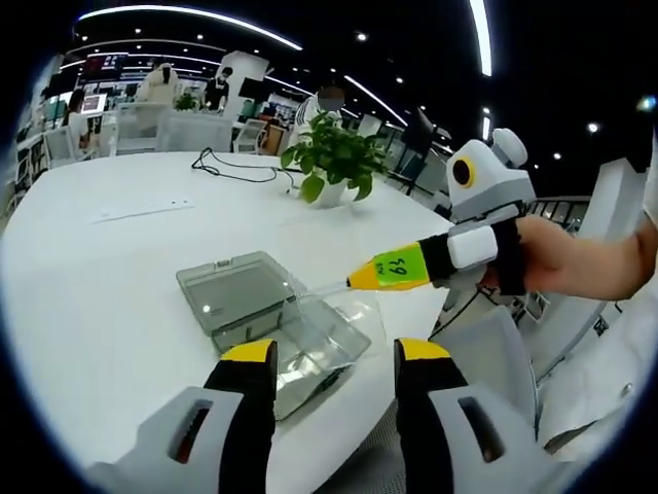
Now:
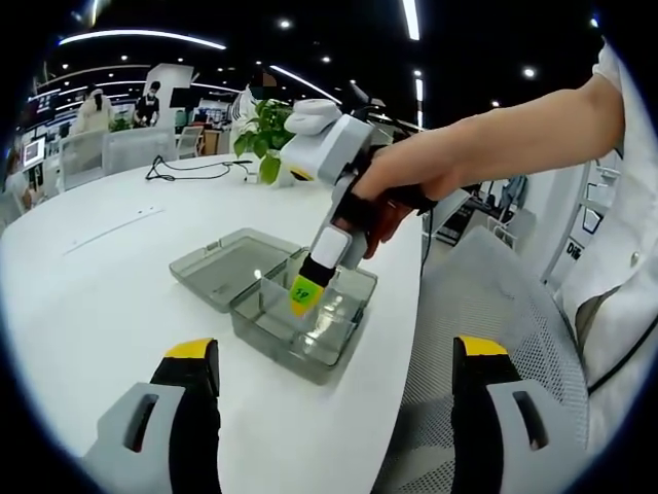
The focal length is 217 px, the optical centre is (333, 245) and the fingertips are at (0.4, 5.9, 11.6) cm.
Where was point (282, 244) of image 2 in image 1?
[289, 279]
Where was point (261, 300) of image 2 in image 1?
[248, 333]
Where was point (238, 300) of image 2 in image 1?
[227, 327]
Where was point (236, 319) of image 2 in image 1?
[215, 346]
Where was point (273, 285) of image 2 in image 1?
[266, 322]
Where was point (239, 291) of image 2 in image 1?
[233, 319]
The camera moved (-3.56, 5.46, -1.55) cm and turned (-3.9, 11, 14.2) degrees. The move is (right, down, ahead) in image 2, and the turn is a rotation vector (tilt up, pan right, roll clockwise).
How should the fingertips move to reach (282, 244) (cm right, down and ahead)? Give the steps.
In image 1: (289, 279)
Lens distortion: small
Without the rotation = (289, 279) rotated by (3.9, -11, -14.2) degrees = (253, 281)
Disparity in y = 281 - 244 = 37 px
Pixels from centre = 281 - 245 = 36 px
Depth = (focal length × move down - pixels from centre × move ahead) / disparity = (217 × 5.46 - 36 × (-1.55)) / 37 = (1184.82 - (-55.8)) / 37 = 1240.62 / 37 = 33.5 cm
Right of the camera ≈ -8.1 cm
Down from the camera ≈ -0.2 cm
From the fingertips = (right, down, depth) - fingertips = (-8.1, -0.2, 33.5) - (0.4, 5.9, 11.6) = (-8.5, -6.1, 21.9) cm
If I closed now, would that point be between the fingertips? no
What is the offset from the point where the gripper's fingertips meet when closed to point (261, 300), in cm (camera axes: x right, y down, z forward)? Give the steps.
In image 1: (248, 333)
Lens distortion: too large to triangulate
Depth ≈ 23.8 cm
Right of the camera ≈ -8.4 cm
Down from the camera ≈ 6.3 cm
From the fingertips = (right, down, depth) - fingertips = (-8.4, 6.3, 23.8) - (0.4, 5.9, 11.6) = (-8.8, 0.4, 12.2) cm
If I closed now, would that point be between the fingertips? no
